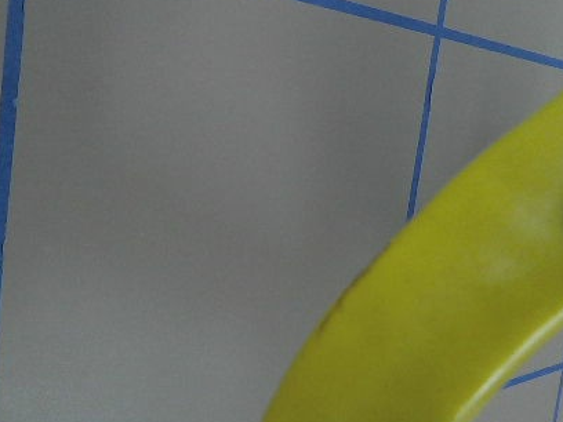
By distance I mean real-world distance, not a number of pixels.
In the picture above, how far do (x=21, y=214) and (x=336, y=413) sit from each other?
1.058ft

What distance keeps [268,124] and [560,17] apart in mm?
439

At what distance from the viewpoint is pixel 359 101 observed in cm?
55.8

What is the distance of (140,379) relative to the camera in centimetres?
46.8

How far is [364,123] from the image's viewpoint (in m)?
0.57

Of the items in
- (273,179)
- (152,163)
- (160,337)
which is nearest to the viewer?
(152,163)

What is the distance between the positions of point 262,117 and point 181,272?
13.3 cm

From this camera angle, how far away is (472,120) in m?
0.67

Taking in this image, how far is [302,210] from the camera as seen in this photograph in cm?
54.0

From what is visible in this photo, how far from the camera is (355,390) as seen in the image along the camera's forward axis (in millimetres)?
109

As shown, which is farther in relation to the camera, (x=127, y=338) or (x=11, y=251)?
(x=127, y=338)

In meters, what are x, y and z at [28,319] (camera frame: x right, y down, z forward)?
(-0.161, 0.069, 0.400)

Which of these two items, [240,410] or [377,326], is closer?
[377,326]

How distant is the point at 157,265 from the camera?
1.497 feet

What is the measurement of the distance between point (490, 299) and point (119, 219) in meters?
0.35

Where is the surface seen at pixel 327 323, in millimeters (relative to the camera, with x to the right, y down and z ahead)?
(8, 20, 115)

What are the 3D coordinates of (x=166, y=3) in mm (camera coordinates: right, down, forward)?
(-76, -138, 416)

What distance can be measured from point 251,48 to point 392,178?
0.680 ft

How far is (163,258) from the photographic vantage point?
0.46m

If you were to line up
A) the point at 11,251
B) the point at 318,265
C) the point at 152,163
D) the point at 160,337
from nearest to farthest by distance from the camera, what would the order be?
the point at 11,251
the point at 152,163
the point at 160,337
the point at 318,265

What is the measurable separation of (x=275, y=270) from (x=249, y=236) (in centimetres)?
4.4

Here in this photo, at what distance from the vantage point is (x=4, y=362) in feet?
1.30

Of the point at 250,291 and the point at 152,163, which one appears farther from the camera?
the point at 250,291
